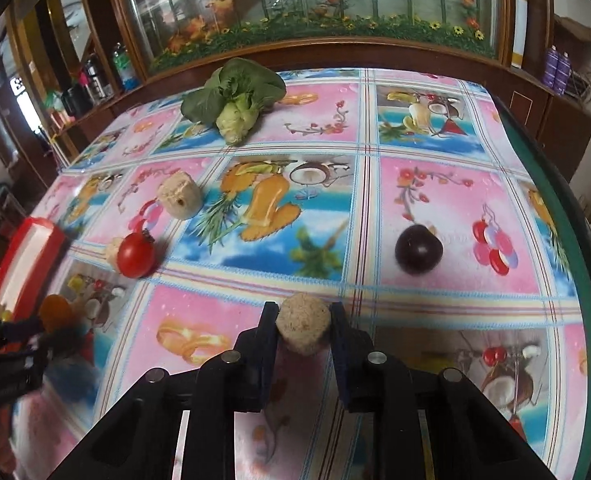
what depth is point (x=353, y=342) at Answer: Roughly 8.3 cm.
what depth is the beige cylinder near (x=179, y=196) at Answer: Roughly 17.7 cm.
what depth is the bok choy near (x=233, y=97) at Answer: Roughly 23.7 cm.
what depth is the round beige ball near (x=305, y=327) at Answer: Roughly 9.6 cm.
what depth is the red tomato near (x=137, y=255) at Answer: Roughly 14.7 cm.
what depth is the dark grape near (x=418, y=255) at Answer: Roughly 12.3 cm.
